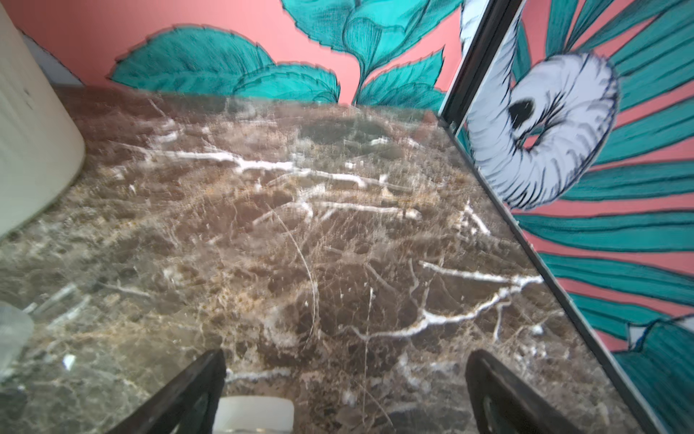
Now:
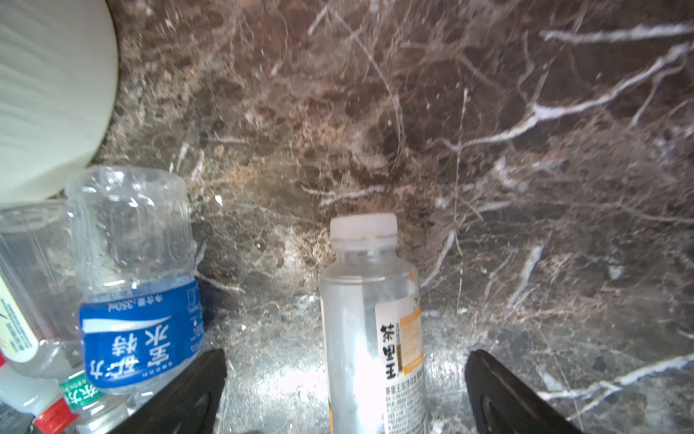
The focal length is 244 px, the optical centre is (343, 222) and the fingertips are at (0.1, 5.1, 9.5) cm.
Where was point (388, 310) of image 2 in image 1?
out of view
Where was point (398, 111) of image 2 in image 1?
[315, 295]
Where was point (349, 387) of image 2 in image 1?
out of view
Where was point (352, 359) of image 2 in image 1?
out of view
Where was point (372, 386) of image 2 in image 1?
out of view
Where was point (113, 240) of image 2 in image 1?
out of view
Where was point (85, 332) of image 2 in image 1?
out of view
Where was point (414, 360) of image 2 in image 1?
out of view
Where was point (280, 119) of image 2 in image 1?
[200, 281]
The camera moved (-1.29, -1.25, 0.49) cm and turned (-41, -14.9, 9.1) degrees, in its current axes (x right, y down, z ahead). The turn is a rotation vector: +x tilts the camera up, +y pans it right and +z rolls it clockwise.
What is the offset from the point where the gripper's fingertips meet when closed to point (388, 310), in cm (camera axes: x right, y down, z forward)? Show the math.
In image 1: out of view, so can't triangulate
Estimated depth ~ 12.6 cm
Right of the camera ~ 2.3 cm
Down from the camera ~ 4.2 cm
Offset = (right, down, depth) - fingertips = (2.3, 4.2, 12.6) - (0.1, 5.1, 9.5) = (2.2, -0.9, 3.1) cm
Between the fingers? no
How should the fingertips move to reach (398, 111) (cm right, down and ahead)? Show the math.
In image 1: (315, 295)
Lens distortion: small
Corrected for the turn = (315, 295) rotated by (41, 14.9, -9.1) degrees = (379, 109)
Disparity in x = 379 - 398 = -19 px
Pixels from centre = 379 - 343 = 36 px
Depth = (focal length * move right - pixels from centre * move ahead) / disparity = (244 * (-1.29) - 36 * 0.49) / (-19) = (-314.76 - 17.64) / (-19) = -332.4 / (-19) = 17.5 cm
Right of the camera ~ 4.0 cm
Down from the camera ~ -7.5 cm
Offset = (right, down, depth) - fingertips = (4.0, -7.5, 17.5) - (0.1, 5.1, 9.5) = (3.9, -12.6, 8.0) cm
Between the fingers? no
